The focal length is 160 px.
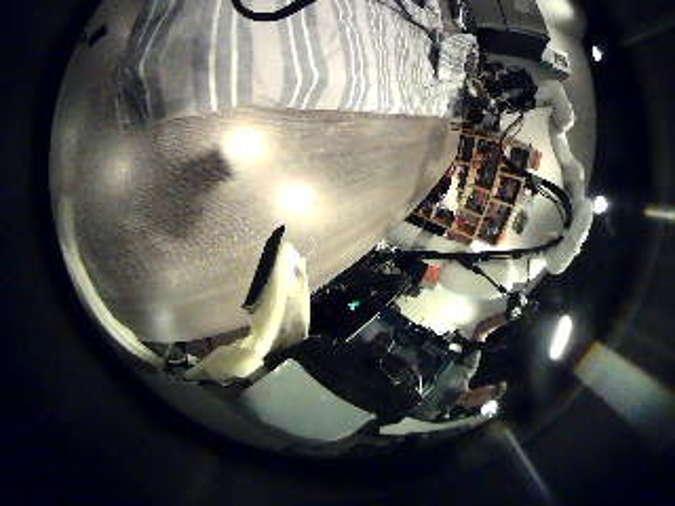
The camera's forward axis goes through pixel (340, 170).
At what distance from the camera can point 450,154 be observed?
0.629 metres

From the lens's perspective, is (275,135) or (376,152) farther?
(376,152)

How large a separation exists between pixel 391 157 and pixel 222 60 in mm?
269

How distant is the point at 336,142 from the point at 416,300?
4016 mm

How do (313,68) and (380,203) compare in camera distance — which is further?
(380,203)

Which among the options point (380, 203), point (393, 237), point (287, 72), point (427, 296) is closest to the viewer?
point (287, 72)

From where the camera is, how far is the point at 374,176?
258 millimetres

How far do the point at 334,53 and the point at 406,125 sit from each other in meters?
0.203

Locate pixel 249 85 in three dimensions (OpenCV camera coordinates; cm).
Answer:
(-6.5, -6.2, 9.7)

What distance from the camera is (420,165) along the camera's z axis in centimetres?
38.8

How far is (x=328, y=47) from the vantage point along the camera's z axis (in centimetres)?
12.9

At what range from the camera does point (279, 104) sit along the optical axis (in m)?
0.116

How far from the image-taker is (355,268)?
48.9cm

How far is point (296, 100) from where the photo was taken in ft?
0.407

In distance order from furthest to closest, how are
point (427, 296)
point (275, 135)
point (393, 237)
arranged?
point (427, 296)
point (393, 237)
point (275, 135)

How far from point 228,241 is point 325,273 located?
180 mm

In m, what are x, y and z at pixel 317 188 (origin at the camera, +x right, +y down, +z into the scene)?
(-0.027, 0.021, 0.187)

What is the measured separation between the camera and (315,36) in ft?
0.392

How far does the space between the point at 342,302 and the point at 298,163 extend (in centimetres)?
52.9

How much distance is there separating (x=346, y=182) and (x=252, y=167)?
12.5cm

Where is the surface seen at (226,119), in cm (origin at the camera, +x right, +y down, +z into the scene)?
(-9.0, -4.1, 10.6)

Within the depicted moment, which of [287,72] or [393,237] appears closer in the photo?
[287,72]

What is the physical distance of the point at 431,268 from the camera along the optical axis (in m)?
2.398
